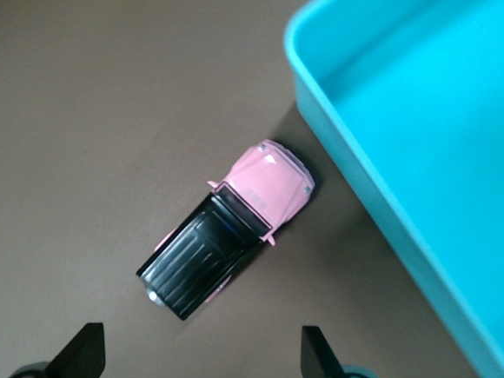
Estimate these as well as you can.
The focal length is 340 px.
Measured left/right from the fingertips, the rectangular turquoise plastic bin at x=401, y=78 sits 0.127 meters right.
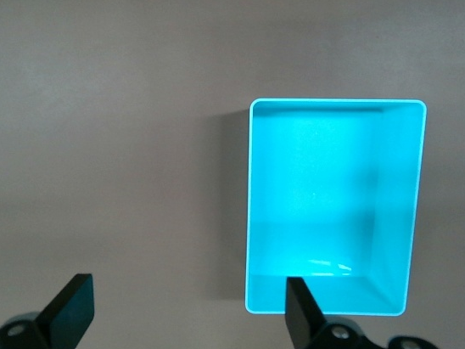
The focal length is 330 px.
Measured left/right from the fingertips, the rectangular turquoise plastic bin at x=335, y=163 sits 0.220 meters right.
